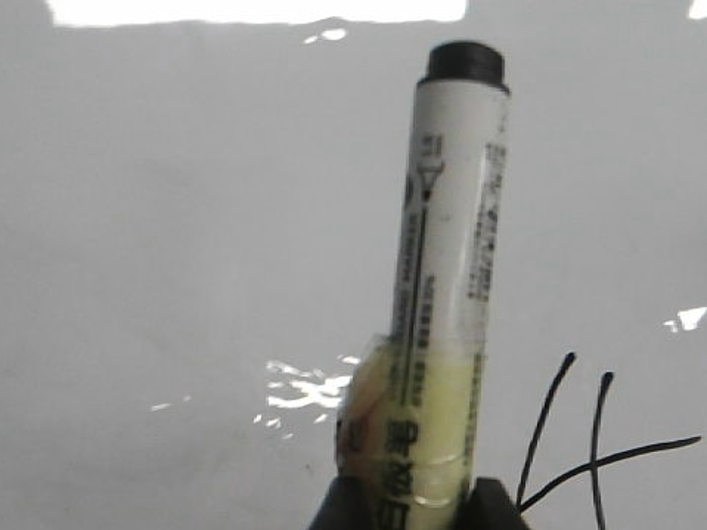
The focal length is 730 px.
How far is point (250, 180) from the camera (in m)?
0.221
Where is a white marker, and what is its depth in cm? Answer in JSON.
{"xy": [409, 417], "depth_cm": 10.9}
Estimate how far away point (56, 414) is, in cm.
20.0
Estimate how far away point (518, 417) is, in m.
0.254
